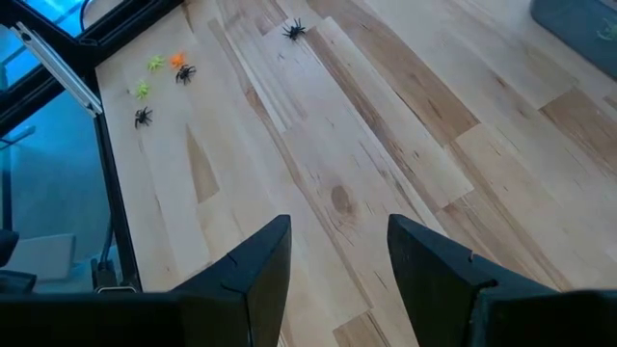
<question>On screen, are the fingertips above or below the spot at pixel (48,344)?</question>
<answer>above</answer>
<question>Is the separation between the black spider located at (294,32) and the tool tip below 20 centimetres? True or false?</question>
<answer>false</answer>
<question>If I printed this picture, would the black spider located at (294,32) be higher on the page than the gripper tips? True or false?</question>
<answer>true</answer>
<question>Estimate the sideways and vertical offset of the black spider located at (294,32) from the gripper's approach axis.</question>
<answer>3.8 centimetres to the left, 8.6 centimetres up</answer>
